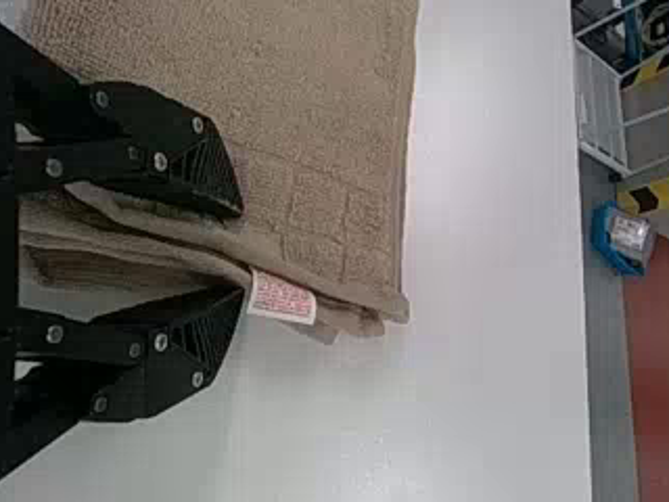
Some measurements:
(1) Find the depth of the white tag. [centimetres]
Solution: about 19.4 cm
(2) Find the true width of the white tag. [centimetres]
Solution: about 1.6 cm
(3) Report the longest visible dimension of the white tag. [centimetres]
Solution: about 3.0 cm
